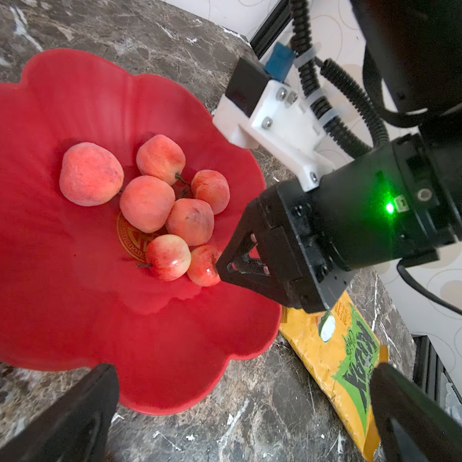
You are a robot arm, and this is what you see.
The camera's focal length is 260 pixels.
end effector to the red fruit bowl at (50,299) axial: 5.4 cm
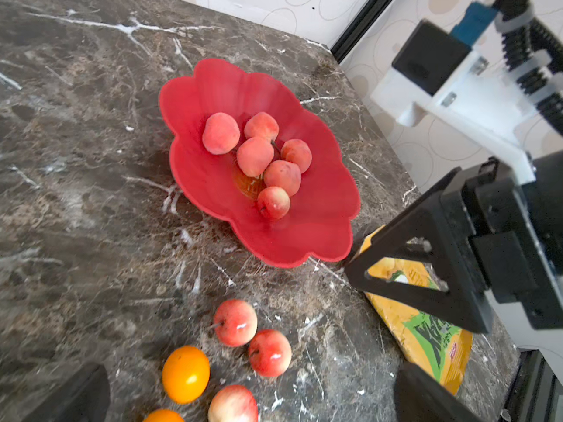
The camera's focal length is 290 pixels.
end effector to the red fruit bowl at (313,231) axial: 23.4 cm
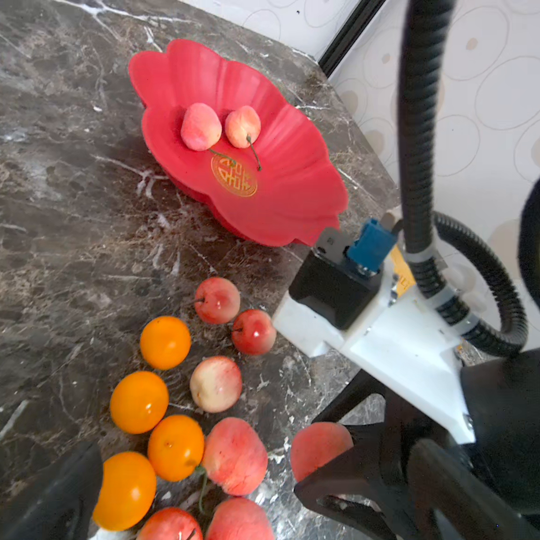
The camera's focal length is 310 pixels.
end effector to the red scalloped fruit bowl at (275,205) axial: 30.6 cm
